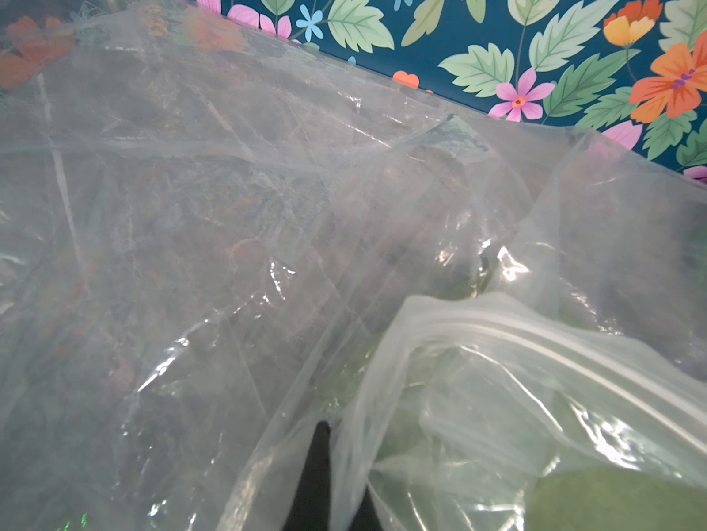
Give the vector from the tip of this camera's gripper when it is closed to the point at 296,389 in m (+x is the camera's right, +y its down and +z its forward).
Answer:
(-0.030, 0.018, 0.076)

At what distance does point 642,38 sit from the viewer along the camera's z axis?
0.283 metres

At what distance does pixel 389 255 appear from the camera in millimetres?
225

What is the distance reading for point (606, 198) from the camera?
321mm

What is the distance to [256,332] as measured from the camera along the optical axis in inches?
7.13

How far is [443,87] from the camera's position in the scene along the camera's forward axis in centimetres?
35.5

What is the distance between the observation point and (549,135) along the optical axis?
355 mm

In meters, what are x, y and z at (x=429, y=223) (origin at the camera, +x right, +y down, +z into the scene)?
(0.062, -0.032, 0.247)

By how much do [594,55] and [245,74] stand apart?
347 mm

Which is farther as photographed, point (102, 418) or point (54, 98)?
point (54, 98)

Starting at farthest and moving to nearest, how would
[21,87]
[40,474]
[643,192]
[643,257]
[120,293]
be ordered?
[643,192]
[643,257]
[21,87]
[120,293]
[40,474]

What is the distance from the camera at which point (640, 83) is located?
1.007ft

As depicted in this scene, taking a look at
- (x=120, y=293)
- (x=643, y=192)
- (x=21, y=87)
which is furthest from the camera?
(x=643, y=192)

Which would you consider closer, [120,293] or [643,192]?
[120,293]

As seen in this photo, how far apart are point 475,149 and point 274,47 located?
24.3cm

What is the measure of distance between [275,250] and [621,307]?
0.277 meters

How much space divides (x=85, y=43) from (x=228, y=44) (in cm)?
12.9

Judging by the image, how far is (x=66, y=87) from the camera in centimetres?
23.7

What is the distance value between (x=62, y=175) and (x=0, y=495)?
17.8 centimetres

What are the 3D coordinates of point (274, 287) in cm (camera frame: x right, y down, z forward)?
(-5.3, 1.4, 19.6)

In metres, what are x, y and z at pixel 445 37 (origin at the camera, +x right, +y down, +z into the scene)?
(0.097, -0.228, 0.318)

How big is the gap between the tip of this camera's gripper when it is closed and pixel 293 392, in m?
0.084

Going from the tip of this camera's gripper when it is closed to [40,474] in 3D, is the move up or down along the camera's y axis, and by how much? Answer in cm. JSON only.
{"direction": "down", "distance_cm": 4.2}

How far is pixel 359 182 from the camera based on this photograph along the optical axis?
0.252 metres

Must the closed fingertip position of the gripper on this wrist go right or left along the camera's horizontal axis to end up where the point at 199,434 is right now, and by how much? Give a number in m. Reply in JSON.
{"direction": "left", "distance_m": 0.078}

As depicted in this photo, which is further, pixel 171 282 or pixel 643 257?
pixel 643 257
